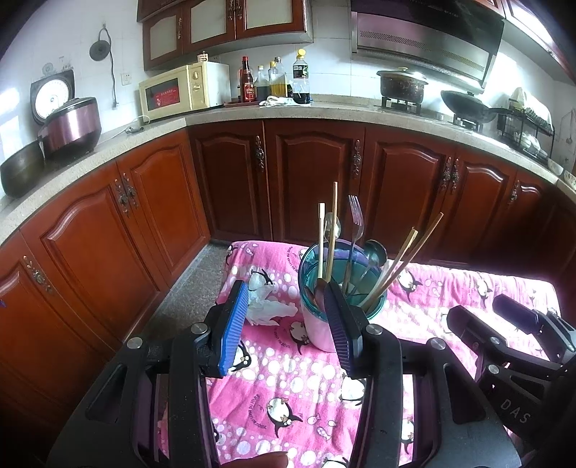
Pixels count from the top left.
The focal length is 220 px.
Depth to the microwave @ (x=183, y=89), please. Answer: It's 93 centimetres away.
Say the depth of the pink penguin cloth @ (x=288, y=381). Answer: I'd say 27 centimetres.
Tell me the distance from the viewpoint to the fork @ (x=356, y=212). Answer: Close to 30 centimetres.
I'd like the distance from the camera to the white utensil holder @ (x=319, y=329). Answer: 27 centimetres or so.
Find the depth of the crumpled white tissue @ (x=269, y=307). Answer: Depth: 35 centimetres.
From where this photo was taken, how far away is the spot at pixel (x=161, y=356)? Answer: Looks like 7 centimetres.
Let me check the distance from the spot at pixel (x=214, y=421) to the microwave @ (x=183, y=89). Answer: Estimated: 135 centimetres.
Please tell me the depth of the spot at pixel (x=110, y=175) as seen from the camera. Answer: Estimated at 57 centimetres.
